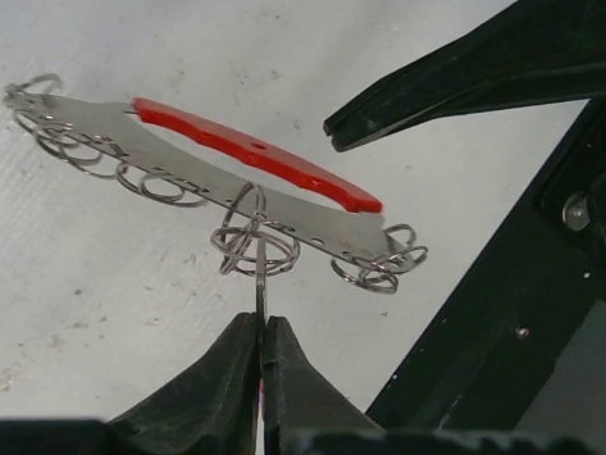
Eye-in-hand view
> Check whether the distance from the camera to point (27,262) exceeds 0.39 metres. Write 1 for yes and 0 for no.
0
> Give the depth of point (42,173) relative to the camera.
I'd say 0.311 metres.
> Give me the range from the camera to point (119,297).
0.336 metres.
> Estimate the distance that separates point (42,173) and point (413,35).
Around 0.254 metres, point to point.
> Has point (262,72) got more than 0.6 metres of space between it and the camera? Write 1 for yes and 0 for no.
0
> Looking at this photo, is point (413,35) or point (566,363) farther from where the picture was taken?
Point (566,363), it's more distant.
